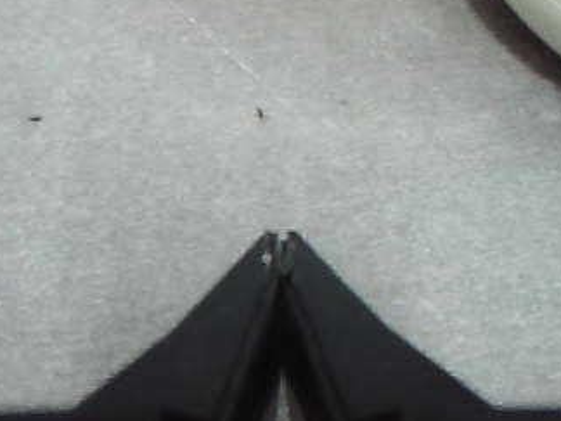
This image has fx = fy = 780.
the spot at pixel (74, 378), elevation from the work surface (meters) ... 0.000
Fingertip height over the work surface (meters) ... 0.070
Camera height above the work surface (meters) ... 0.182
